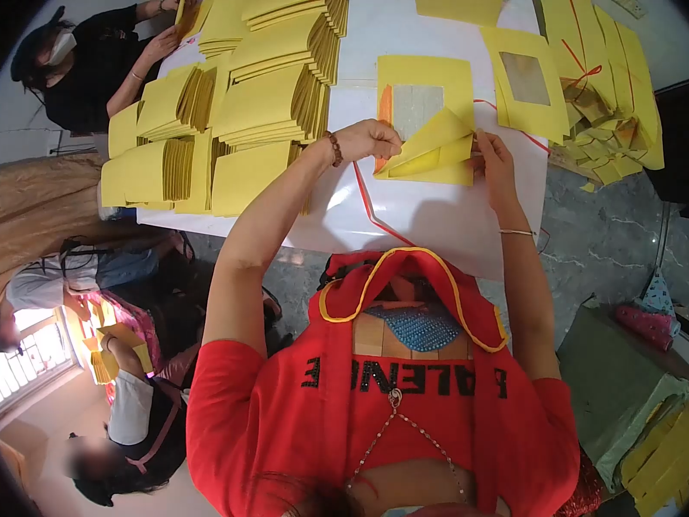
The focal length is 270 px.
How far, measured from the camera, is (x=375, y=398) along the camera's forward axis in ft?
0.572

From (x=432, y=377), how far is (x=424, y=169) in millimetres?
313

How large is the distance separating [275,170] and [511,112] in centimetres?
40.9

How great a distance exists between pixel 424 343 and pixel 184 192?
485 millimetres

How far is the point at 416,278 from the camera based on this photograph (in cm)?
32.4

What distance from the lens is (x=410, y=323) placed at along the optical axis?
0.222m

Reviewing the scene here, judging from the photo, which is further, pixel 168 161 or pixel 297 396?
pixel 168 161

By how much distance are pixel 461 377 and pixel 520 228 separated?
242 mm

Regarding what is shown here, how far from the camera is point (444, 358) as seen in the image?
0.195 meters

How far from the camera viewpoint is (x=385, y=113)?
0.379 metres

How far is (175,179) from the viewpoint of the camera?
0.405m

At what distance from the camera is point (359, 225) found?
1.444 ft

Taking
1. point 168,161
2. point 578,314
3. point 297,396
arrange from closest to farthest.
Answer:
point 297,396 → point 168,161 → point 578,314

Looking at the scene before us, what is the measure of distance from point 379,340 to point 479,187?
13.19 inches

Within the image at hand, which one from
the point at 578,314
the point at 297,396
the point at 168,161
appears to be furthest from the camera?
the point at 578,314

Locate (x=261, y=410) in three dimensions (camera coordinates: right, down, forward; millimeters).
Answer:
(-66, 116, 174)

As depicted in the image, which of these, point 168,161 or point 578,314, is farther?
point 578,314

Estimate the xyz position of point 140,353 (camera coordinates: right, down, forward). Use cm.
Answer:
(-85.6, 38.4, 80.4)

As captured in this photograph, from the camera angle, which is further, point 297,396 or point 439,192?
point 439,192

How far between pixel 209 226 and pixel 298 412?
1.568 ft

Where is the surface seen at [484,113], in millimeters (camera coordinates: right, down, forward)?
(234, -248, 355)

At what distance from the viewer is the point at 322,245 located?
0.475 meters

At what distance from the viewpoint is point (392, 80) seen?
36.2 cm
